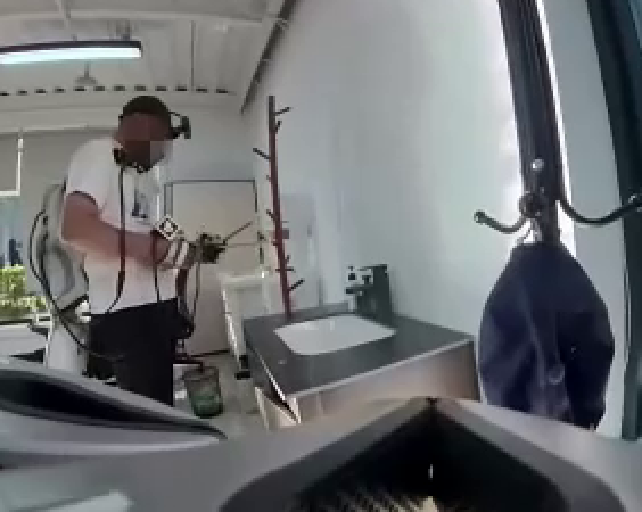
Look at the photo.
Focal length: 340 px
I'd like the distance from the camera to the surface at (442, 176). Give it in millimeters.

837 millimeters

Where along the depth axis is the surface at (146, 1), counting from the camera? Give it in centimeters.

222.1 centimeters

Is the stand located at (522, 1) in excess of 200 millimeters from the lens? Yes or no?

Yes

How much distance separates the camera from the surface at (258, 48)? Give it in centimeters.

292.3 centimeters

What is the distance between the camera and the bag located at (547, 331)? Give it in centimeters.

21.7 centimeters

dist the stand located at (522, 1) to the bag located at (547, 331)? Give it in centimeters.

38.0 centimeters

